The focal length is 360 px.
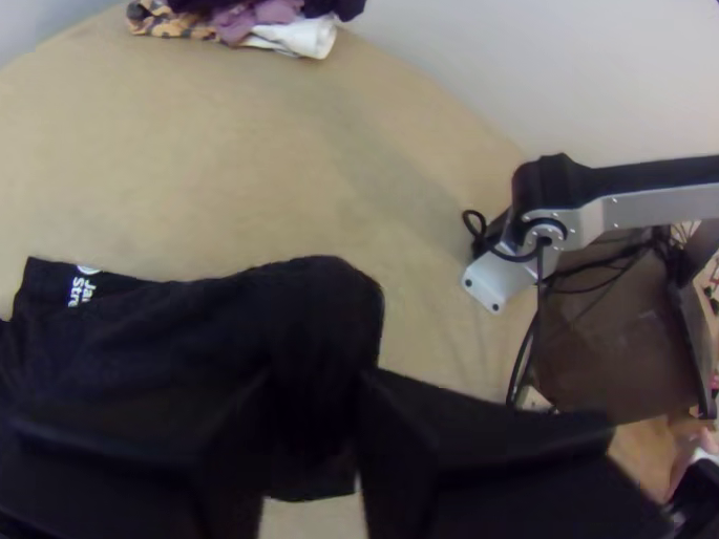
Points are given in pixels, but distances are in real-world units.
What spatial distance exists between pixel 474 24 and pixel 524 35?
0.08m

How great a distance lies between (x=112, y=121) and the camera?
0.946 feet

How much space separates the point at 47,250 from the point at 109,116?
0.535 ft

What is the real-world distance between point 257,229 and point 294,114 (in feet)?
0.52

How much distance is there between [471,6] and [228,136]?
1.429ft

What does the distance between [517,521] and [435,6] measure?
0.63m

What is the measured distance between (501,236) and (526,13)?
39.9 centimetres

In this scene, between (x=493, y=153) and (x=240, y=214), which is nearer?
(x=240, y=214)

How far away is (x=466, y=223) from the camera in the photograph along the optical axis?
1.288 feet

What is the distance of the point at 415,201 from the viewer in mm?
379

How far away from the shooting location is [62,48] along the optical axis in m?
0.30

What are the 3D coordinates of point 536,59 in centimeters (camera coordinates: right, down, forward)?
(30.1, -33.8, 46.7)

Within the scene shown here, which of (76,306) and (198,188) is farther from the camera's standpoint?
(198,188)

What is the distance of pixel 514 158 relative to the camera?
1.650 feet

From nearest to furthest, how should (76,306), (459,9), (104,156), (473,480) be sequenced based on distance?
(473,480) → (76,306) → (104,156) → (459,9)

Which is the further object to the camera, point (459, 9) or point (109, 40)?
point (459, 9)

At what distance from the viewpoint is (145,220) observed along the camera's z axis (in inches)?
10.34

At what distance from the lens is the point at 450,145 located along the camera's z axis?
45.0 centimetres

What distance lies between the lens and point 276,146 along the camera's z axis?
1.128 ft

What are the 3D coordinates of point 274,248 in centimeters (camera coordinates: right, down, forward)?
(-7.1, -1.8, 29.6)

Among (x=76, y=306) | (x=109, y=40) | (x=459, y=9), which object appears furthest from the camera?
(x=459, y=9)

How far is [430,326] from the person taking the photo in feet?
1.05

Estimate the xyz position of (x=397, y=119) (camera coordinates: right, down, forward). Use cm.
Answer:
(5.2, -19.1, 43.2)
